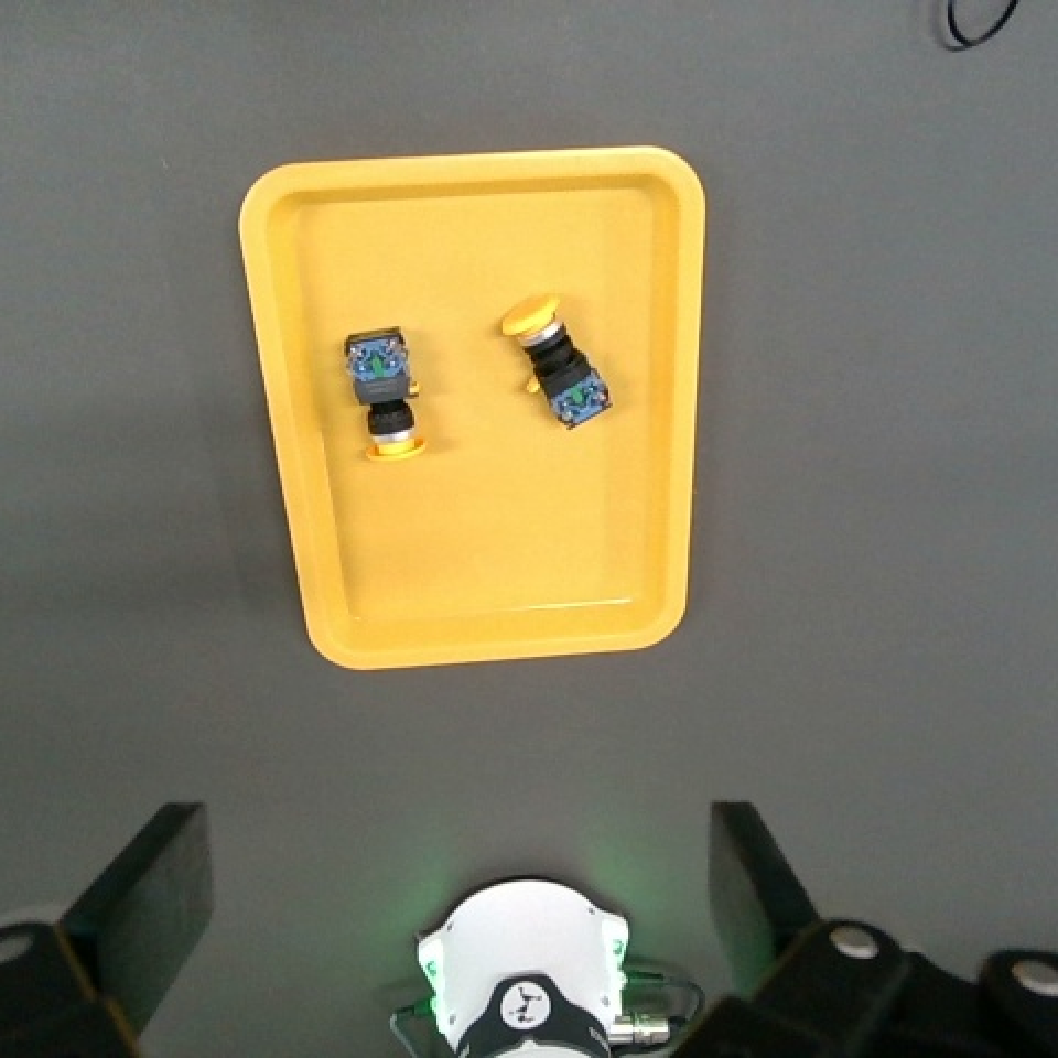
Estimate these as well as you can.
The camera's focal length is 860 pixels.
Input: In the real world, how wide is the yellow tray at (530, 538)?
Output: 264 mm
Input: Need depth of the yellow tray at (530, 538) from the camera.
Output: 601 mm
